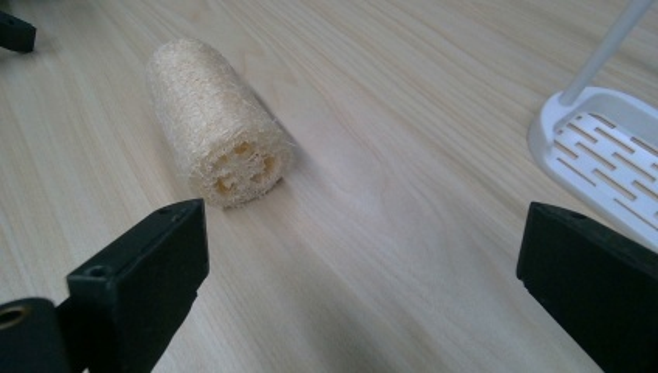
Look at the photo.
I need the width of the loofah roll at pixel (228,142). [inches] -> About 1.7 in
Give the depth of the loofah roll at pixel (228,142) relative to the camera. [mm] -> About 135 mm
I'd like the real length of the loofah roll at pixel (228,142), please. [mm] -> About 88 mm
